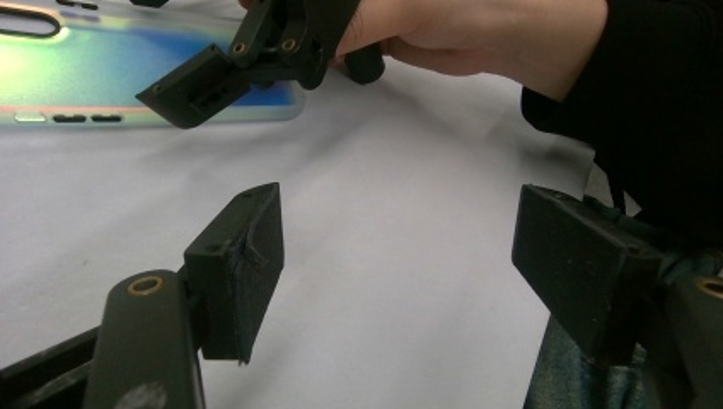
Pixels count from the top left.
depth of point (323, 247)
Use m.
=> 0.181 meters
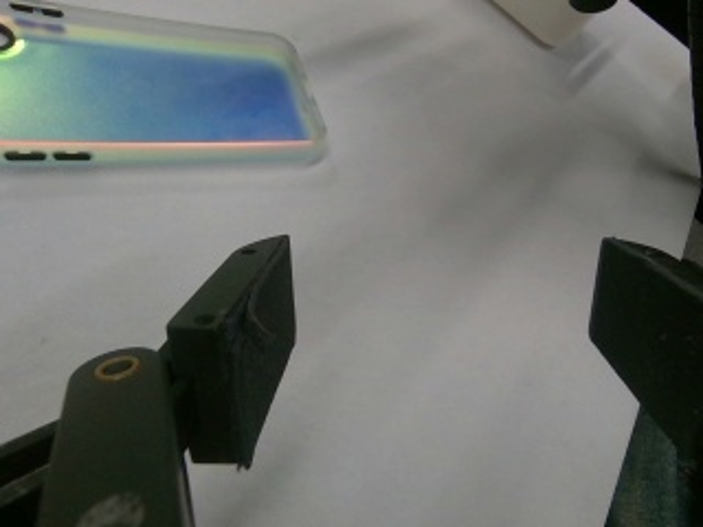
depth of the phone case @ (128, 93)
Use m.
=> 0.203 meters
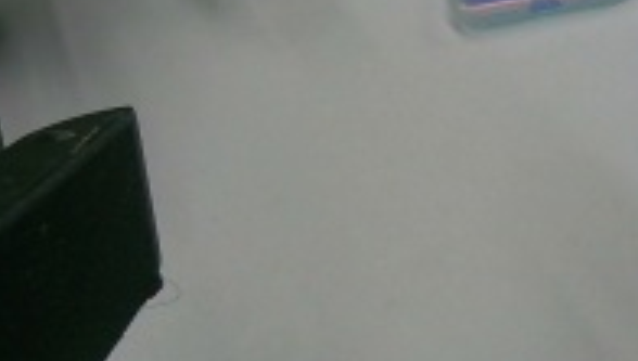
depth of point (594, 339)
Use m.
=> 0.184 meters
